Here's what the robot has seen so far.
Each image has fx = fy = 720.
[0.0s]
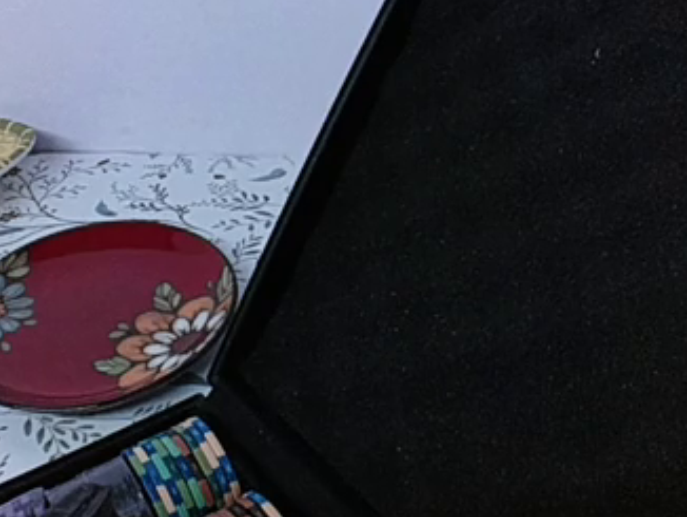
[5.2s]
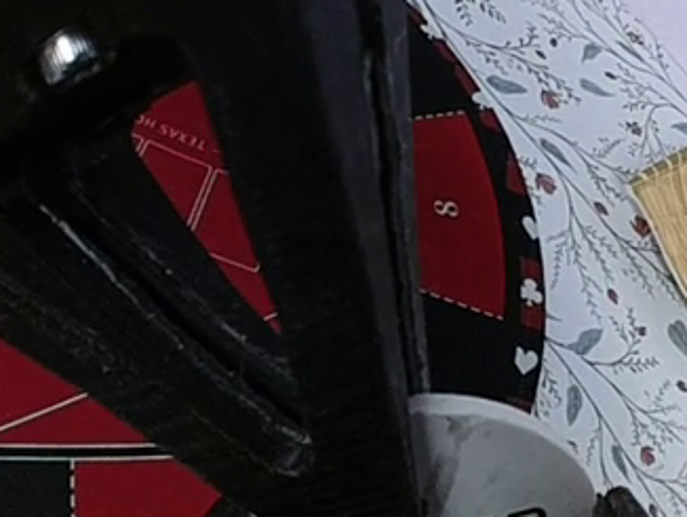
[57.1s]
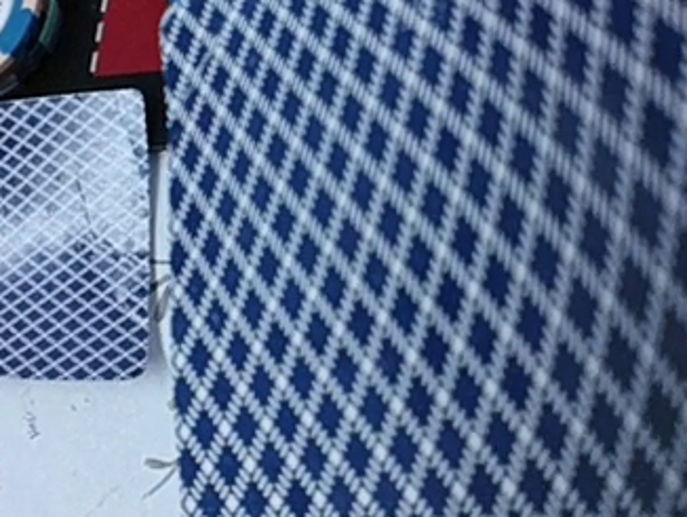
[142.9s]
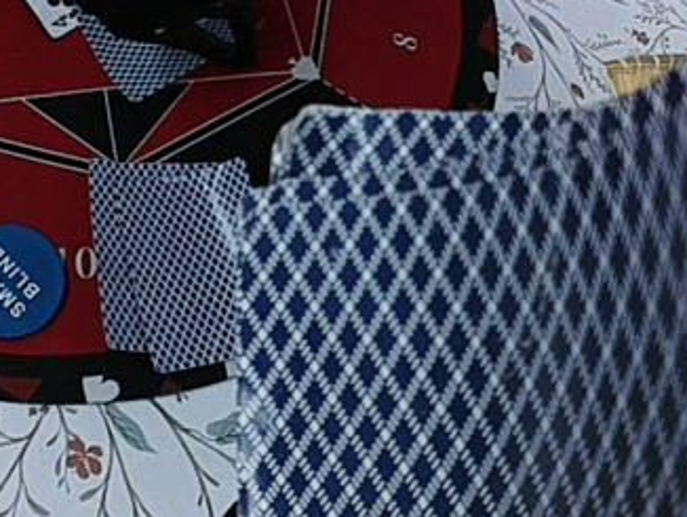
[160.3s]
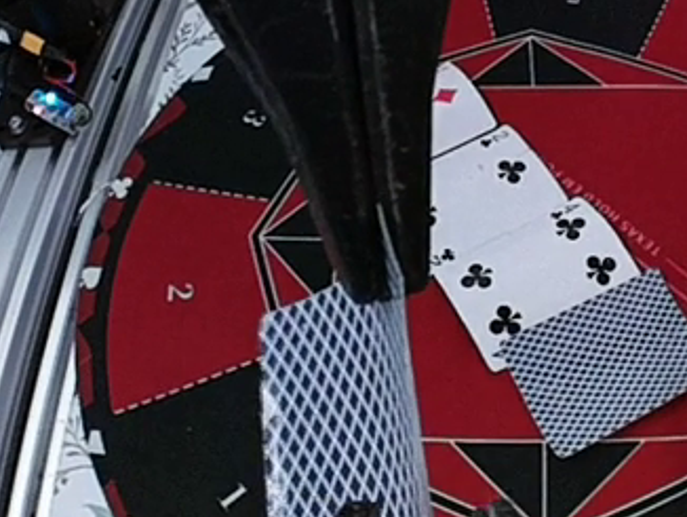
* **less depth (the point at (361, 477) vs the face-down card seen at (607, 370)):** point at (361, 477)
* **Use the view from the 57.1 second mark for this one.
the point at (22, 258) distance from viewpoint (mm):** 149
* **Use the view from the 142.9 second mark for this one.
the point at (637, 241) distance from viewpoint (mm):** 64
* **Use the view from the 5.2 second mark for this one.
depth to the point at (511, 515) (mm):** 89
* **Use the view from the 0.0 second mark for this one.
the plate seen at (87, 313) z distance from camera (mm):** 371
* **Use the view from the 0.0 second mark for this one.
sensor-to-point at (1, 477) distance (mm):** 285
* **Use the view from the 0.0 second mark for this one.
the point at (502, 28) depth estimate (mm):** 219
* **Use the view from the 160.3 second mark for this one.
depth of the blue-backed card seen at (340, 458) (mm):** 119
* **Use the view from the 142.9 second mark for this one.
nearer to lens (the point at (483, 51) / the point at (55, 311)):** point at (55, 311)
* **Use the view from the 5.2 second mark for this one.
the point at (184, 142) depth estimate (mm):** 348
